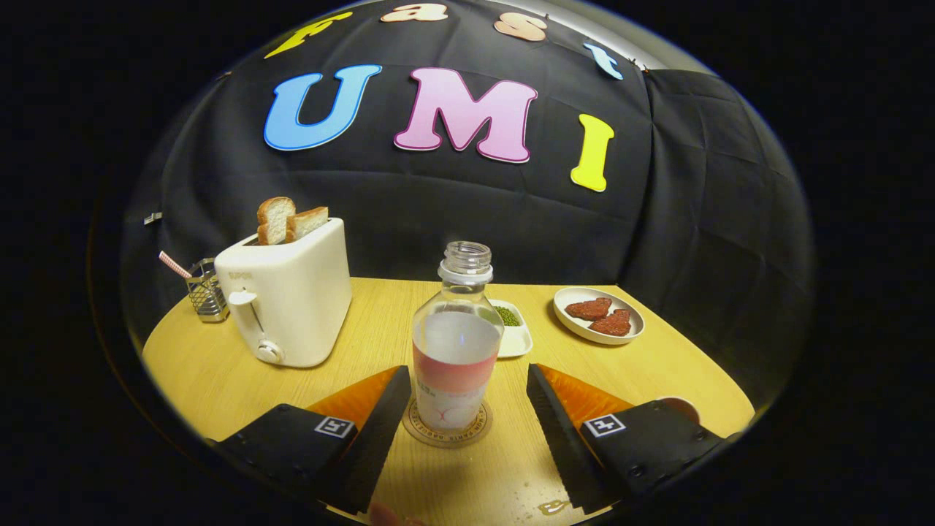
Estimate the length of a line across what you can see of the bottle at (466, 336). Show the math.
True size ≈ 5.1 cm
Endpoints: (413, 336), (501, 336)
Size in the image = 501 − 413 = 88 px
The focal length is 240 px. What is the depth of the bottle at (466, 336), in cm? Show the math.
Distance = focal length × true size ÷ size in the image = 240 × 5.1 ÷ 88 = 13.9 cm
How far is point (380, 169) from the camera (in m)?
0.472
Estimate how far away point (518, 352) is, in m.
0.309
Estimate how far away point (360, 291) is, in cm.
44.0
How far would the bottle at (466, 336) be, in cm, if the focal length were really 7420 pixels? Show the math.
Distance = focal length × true size ÷ size in the image = 7420 × 5.1 ÷ 88 = 430.0 cm
